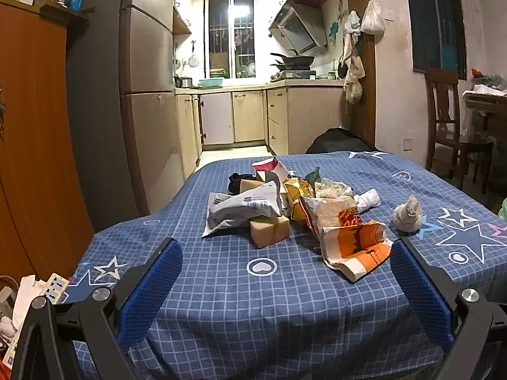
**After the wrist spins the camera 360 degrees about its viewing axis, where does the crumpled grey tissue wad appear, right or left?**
Right

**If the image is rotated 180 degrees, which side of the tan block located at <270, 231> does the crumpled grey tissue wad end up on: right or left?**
Left

